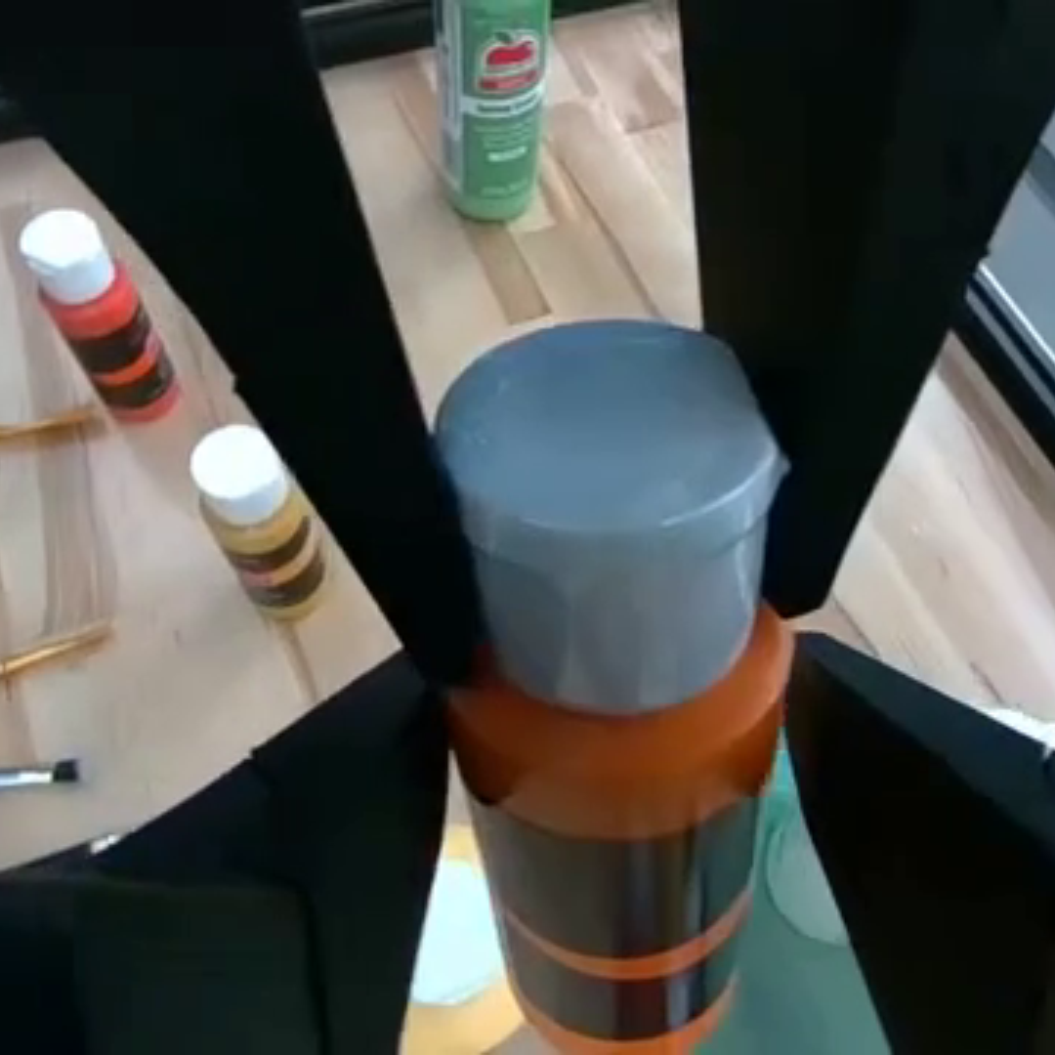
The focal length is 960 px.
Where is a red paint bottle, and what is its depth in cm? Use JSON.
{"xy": [89, 291], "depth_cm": 35.6}
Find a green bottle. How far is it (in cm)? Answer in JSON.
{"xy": [505, 54], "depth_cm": 40.2}
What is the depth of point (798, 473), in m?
0.074
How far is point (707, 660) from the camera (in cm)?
7.9
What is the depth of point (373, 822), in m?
0.071
